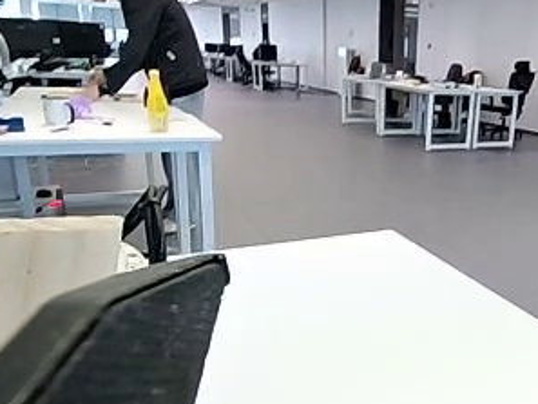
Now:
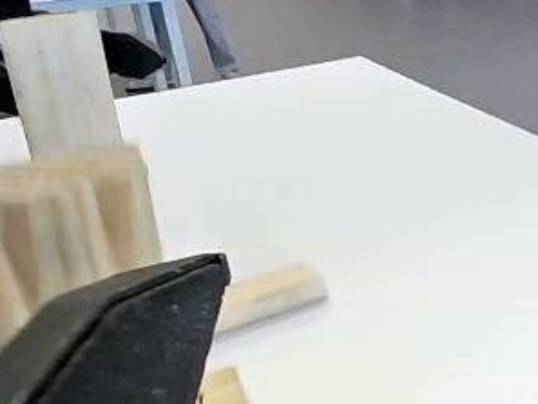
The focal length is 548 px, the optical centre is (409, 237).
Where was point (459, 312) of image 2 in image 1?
out of view
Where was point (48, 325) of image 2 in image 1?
on the gripper
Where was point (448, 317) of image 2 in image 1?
out of view
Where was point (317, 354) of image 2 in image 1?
out of view
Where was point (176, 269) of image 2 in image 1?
on the gripper
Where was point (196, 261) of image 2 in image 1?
on the gripper
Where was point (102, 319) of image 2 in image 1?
on the gripper
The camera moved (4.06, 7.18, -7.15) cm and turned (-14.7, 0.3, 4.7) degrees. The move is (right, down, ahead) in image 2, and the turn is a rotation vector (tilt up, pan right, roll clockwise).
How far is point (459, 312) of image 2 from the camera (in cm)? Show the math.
Same point in image 1: out of view, so can't triangulate
Depth by eye ≈ 38.9 cm
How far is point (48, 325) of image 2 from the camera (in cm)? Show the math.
Same point in image 1: it moves with the camera, so can't triangulate
Depth by eye ≈ 6.8 cm
